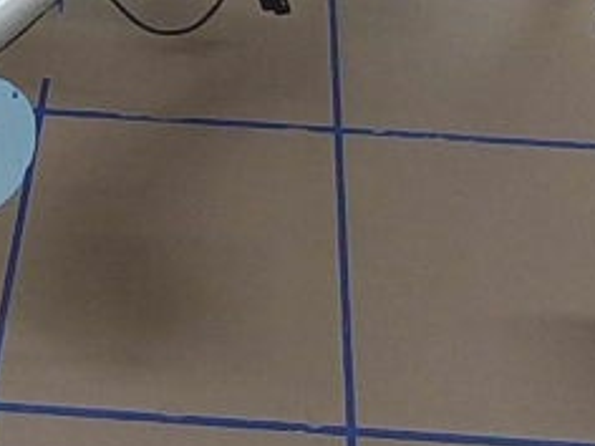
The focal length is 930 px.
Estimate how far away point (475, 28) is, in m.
1.343
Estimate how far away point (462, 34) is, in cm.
133.7
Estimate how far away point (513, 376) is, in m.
1.041
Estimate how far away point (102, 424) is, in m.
1.007
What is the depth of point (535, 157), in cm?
121.4
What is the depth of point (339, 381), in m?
1.037
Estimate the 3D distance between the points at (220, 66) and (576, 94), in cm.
48.6
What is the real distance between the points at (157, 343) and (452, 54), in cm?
59.8
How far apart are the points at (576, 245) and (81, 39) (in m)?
0.702
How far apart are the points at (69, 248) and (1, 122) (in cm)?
42.1
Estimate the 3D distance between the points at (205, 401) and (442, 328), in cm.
28.9
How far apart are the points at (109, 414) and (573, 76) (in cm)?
78.4
